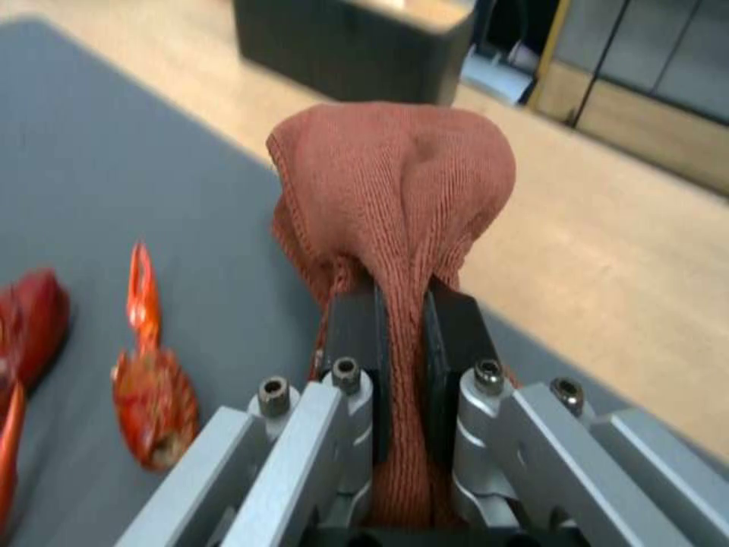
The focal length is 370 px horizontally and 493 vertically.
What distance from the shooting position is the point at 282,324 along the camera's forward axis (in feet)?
0.69

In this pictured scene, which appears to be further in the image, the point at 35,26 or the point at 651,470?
the point at 35,26

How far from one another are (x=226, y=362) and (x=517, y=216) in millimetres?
237

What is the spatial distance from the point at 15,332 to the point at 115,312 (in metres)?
0.04

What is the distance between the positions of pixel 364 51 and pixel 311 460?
0.32 meters

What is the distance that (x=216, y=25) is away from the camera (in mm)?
442

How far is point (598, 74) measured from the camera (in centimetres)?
197.8

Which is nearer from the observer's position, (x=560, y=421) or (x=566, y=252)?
(x=560, y=421)

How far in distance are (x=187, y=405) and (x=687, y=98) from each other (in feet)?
8.06

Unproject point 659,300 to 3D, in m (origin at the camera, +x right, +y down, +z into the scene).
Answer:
(0.214, 0.014, 0.269)

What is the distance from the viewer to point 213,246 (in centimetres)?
23.8

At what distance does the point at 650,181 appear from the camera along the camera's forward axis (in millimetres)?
368

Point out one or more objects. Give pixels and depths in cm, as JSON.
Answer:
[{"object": "towel", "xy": [395, 228], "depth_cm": 12.2}]

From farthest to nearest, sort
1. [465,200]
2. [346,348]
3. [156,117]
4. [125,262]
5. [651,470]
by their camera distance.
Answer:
[156,117]
[125,262]
[465,200]
[346,348]
[651,470]

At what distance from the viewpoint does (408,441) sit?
103 mm

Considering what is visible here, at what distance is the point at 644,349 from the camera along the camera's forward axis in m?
0.24

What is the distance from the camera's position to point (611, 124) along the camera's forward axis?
6.748 ft

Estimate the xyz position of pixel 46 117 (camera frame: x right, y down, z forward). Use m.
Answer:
(-0.254, -0.095, 0.294)
